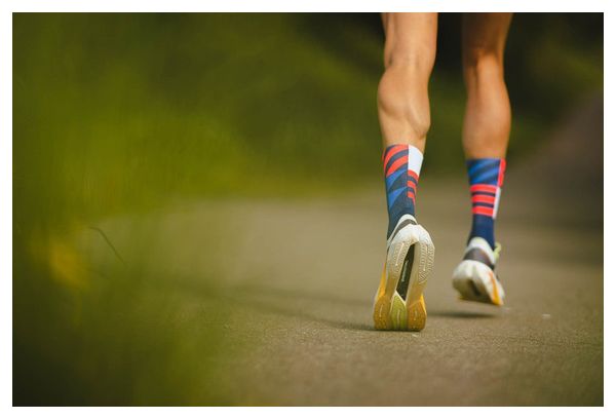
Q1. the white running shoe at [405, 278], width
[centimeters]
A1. 8.4 centimeters

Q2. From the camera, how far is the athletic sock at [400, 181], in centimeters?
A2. 258.5 centimeters

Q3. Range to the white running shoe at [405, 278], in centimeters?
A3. 249.7 centimeters

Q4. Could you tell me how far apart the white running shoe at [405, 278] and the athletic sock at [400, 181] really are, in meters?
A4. 0.205 meters

